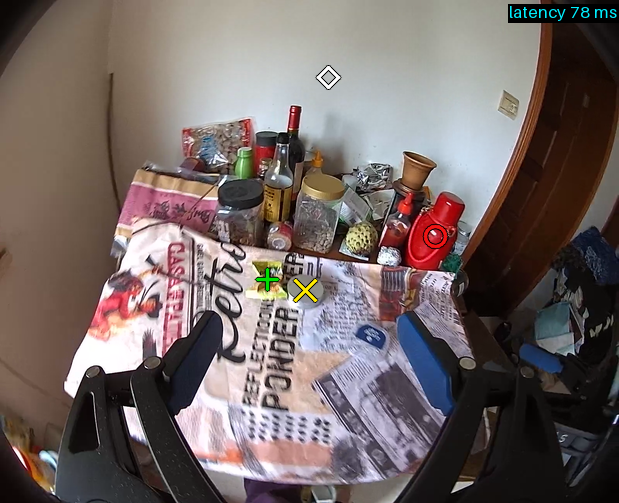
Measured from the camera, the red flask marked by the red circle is 17.8 in away.
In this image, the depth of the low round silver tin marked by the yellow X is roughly 17.0 in.
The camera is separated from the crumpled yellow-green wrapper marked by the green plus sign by 17.8 in.
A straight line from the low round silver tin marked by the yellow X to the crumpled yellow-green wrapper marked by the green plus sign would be 3.1 in long.
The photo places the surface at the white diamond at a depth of 21.2 in.
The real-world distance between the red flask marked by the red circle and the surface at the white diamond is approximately 20.1 in.
